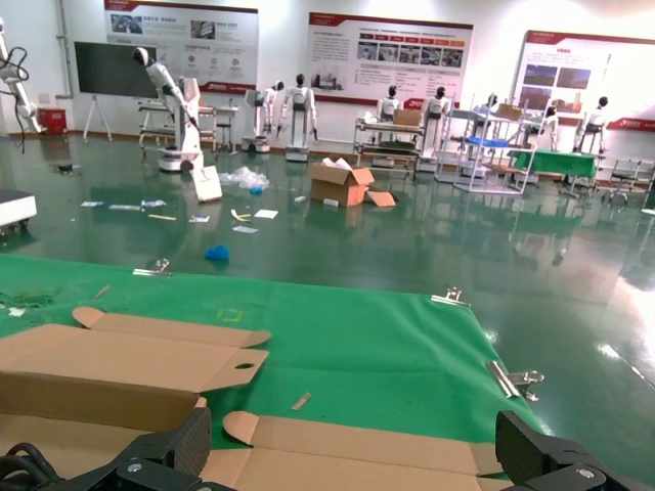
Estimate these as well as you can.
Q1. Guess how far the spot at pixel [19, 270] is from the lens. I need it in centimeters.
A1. approximately 75.8 centimeters

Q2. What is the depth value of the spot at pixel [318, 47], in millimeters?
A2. approximately 6272 millimeters

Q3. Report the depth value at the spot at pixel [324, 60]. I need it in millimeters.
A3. approximately 6316 millimeters

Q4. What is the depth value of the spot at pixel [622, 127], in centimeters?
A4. approximately 579.0 centimeters

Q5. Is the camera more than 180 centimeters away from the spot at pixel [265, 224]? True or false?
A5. true

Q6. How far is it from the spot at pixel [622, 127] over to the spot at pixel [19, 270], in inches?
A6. approximately 284.9 inches

